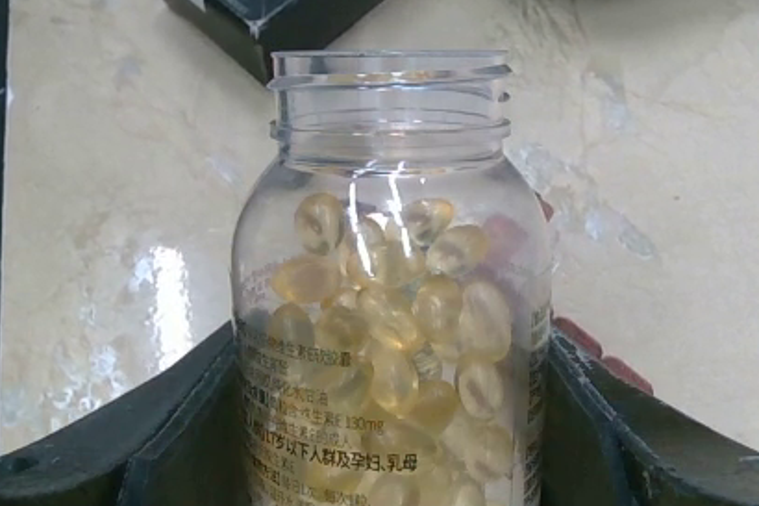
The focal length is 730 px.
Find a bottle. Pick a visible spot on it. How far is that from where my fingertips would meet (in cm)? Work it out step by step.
Where the fingertips would meet: pixel (394, 332), depth ≈ 14.9 cm
Bottle: pixel (393, 256), depth ≈ 9.8 cm
Forward = object depth - fingertip depth = 9.8 - 14.9 = -5.1 cm
Right of the fingertips ≈ 0.0 cm
Down from the fingertips ≈ -1.6 cm
Straight-line distance = √(forward² + right² + down²) = √((-5.1)² + 0.0² + (-1.6)²) = 5.3 cm
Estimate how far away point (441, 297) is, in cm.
9.9
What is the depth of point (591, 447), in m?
0.09
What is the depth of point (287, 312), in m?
0.10
